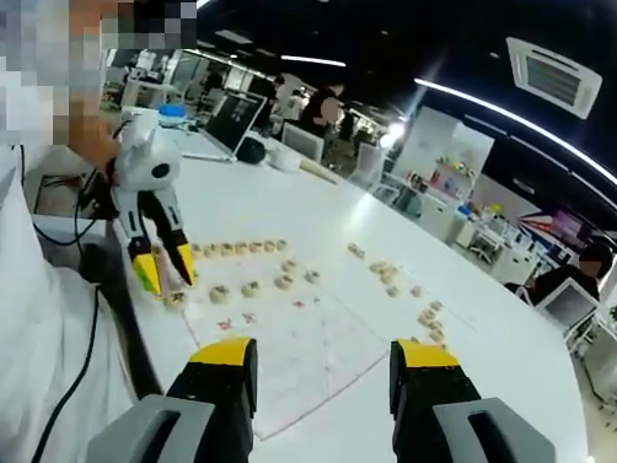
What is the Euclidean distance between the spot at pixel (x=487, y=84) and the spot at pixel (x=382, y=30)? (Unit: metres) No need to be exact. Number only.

1.6

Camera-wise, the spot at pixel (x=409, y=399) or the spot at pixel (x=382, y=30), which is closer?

spot at pixel (x=409, y=399)

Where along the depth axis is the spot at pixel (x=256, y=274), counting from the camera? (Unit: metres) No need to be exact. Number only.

0.4

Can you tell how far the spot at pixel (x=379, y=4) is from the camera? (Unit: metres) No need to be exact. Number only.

2.0

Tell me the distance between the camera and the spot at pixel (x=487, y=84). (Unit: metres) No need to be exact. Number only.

2.5

